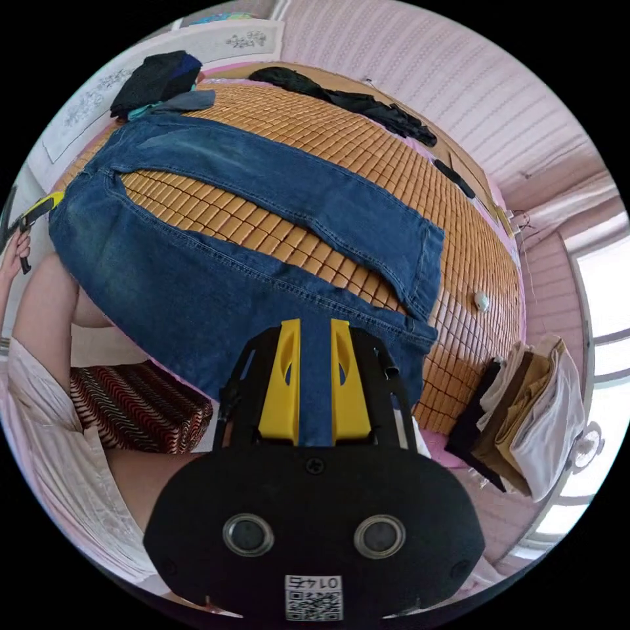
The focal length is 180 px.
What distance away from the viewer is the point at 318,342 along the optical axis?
0.237m

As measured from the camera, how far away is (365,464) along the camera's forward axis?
4.3cm

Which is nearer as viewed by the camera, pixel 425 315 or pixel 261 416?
pixel 261 416

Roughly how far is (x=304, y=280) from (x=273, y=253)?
0.196 ft

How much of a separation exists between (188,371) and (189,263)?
14.4 centimetres

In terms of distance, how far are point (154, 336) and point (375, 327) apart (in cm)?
30.7

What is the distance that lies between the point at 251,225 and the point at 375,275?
0.206m

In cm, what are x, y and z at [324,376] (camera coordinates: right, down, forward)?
(1.1, 7.1, 23.0)

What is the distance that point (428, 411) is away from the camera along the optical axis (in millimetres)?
270

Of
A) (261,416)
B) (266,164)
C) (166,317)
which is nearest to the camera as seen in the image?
(261,416)

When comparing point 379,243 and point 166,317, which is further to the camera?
point 379,243

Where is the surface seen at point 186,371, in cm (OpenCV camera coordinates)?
(-16.4, 6.3, 19.3)

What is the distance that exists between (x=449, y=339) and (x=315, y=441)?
305 millimetres

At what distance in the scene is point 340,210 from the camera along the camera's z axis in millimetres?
282

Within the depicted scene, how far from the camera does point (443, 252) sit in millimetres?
345

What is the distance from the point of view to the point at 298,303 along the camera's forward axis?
9.40 inches

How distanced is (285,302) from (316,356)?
0.080 m

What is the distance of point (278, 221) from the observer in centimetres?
25.5

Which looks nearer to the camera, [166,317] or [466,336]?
[166,317]

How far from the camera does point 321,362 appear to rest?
0.232 m

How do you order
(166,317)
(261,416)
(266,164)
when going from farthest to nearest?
1. (266,164)
2. (166,317)
3. (261,416)

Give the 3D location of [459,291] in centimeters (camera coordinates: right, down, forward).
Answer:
(32.0, -6.5, 33.7)

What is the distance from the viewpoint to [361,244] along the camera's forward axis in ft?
0.912
